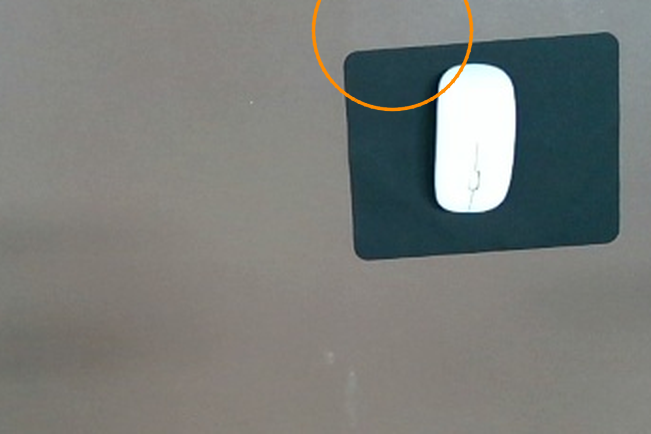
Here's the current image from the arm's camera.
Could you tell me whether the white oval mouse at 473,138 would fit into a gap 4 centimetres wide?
no
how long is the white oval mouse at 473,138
about 11.2 centimetres
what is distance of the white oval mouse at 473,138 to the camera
about 54.5 centimetres
